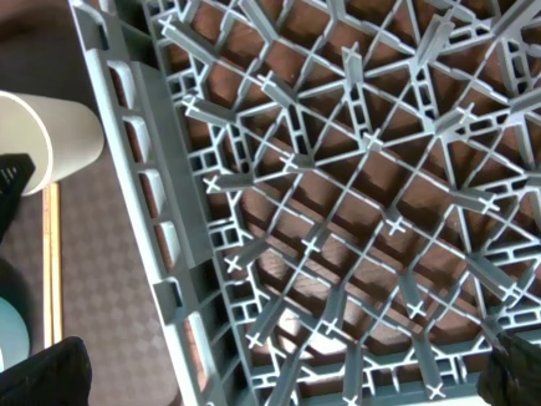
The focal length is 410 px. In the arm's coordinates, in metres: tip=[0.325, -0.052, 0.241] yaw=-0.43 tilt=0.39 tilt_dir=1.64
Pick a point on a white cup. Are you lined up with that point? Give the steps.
White cup: pixel (45, 128)
Going straight down, the gripper lands at: (339, 238)
Gap right in the picture ≈ -0.205 m
Gap up in the picture ≈ 0.084 m
Picture right, in the arm's axes = (cos(yaw), sin(yaw)) = (cos(-0.43), sin(-0.43)) = (0.909, -0.417)
Picture up, in the arm's axes = (-sin(yaw), cos(yaw)) = (0.417, 0.909)
Move = gap right × picture right + gap up × picture up = -0.205 × (0.909, -0.417) + 0.084 × (0.417, 0.909) = (-0.151, 0.162) m
Target = tip + move = (0.325, -0.052) + (-0.151, 0.162) = (0.174, 0.110) m
Distance to move = √((-0.151)² + 0.162²) = 0.221 m
Lined up (within 0.02 m)? 0.221 ≥ 0.02, so no
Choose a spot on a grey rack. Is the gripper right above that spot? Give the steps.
Grey rack: pixel (156, 56)
Going straight down, the gripper lands at: (339, 238)
Gap right in the picture ≈ -0.154 m
Gap up in the picture ≈ 0.152 m
Picture right, in the arm's axes = (cos(yaw), sin(yaw)) = (cos(-0.43), sin(-0.43)) = (0.909, -0.417)
Picture up, in the arm's axes = (-sin(yaw), cos(yaw)) = (0.417, 0.909)
Move = gap right × picture right + gap up × picture up = -0.154 × (0.909, -0.417) + 0.152 × (0.417, 0.909) = (-0.077, 0.202) m
Target = tip + move = (0.325, -0.052) + (-0.077, 0.202) = (0.248, 0.150) m
Distance to move = √((-0.077)² + 0.202²) = 0.216 m
Lined up (within 0.02 m)? 0.216 ≥ 0.02, so no
